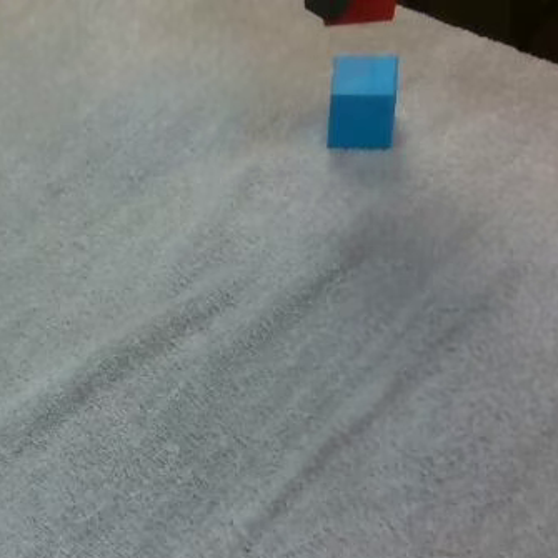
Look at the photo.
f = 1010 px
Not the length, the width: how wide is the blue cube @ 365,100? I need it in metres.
0.039 m, roughly.
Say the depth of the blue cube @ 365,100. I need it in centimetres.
About 60.7 cm from the camera.
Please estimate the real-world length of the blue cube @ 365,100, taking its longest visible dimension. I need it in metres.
Roughly 0.055 m at its longest.
